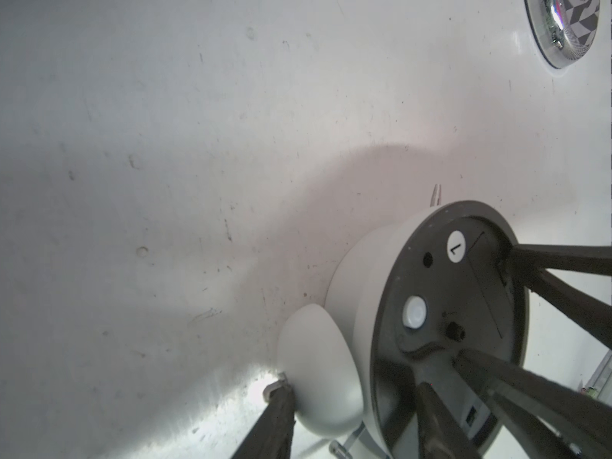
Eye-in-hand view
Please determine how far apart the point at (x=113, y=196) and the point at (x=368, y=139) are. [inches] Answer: approx 4.7 inches
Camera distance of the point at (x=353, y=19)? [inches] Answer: Approximately 5.6 inches.
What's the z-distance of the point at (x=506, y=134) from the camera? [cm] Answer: The point at (x=506, y=134) sits about 21.8 centimeters away.
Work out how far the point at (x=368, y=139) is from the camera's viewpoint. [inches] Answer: It's 5.8 inches away.
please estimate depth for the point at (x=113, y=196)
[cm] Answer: About 9.7 centimeters.
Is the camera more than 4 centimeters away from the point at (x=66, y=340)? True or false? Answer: True
